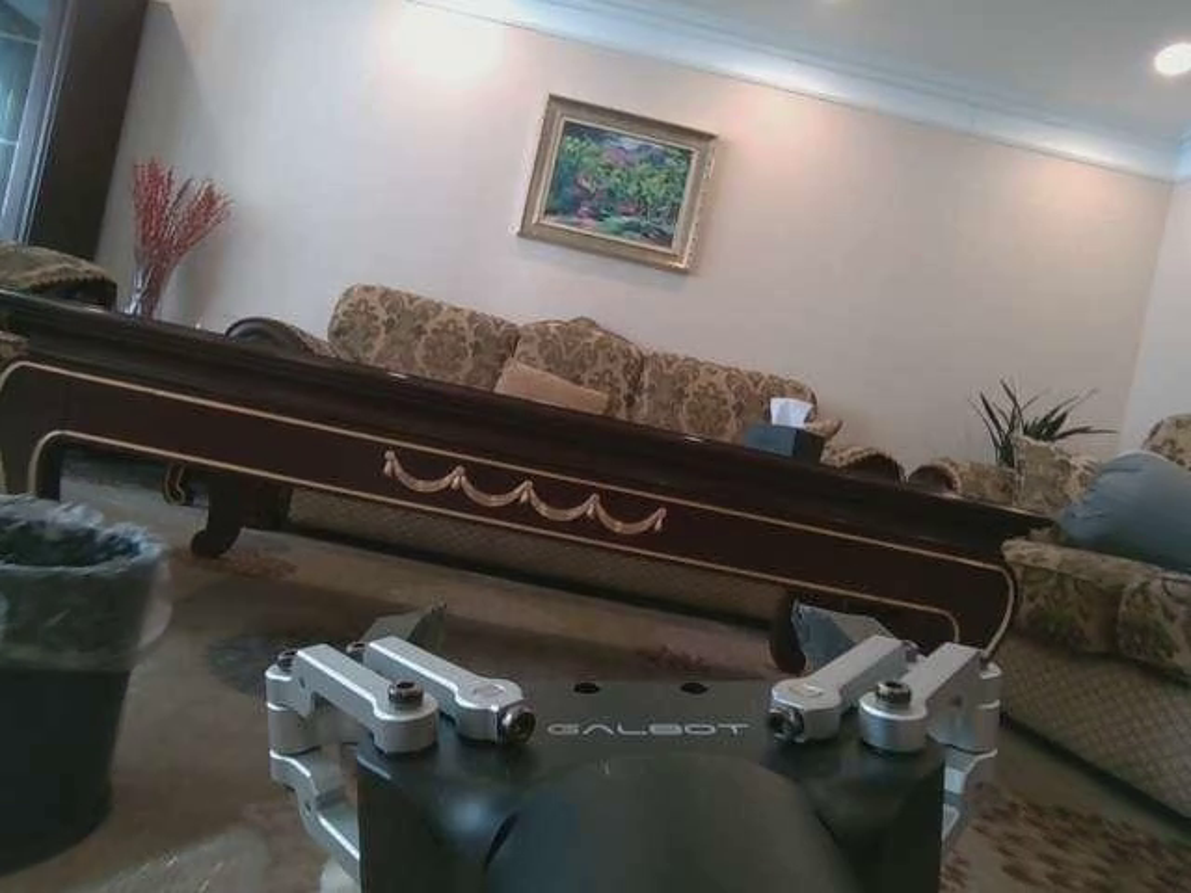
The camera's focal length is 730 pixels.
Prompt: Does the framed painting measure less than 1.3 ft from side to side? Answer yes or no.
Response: No

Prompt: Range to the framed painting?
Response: Roughly 11.0 ft.

